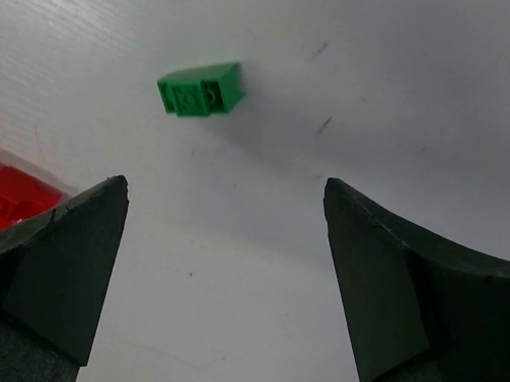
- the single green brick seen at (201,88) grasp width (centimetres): 2.2
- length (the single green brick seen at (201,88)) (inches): 1.4
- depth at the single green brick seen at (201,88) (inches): 6.4
